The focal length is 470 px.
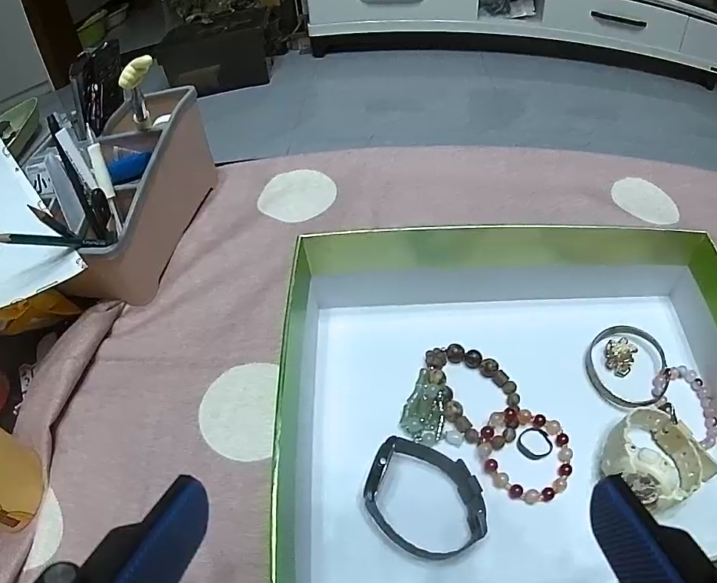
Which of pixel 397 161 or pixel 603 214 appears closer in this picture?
pixel 603 214

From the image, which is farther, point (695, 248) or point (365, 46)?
point (365, 46)

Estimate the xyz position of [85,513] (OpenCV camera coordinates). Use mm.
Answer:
(-185, 139, 249)

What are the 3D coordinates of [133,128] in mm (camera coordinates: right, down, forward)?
(-198, -147, 365)

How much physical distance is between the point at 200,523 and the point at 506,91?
1.601 meters

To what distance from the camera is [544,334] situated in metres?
0.304

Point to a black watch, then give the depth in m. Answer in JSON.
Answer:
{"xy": [425, 506], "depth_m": 0.241}

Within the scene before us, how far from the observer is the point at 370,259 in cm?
29.3

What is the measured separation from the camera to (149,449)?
0.913ft

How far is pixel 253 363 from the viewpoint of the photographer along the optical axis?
0.313 meters

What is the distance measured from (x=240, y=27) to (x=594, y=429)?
1.629 metres

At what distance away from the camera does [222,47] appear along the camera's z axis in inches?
56.28

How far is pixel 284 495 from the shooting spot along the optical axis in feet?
0.639

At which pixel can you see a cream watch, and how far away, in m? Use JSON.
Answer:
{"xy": [655, 460], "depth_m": 0.200}

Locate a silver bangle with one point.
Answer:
(624,364)

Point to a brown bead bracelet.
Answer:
(478, 380)

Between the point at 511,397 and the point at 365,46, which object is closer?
the point at 511,397

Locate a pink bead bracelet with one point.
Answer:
(693, 399)

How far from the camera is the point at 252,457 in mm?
271

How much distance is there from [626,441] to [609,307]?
4.97 inches

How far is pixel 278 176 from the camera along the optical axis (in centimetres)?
44.0

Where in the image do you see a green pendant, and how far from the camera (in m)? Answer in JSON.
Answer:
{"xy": [425, 406], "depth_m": 0.269}

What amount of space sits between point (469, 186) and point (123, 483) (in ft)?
1.200
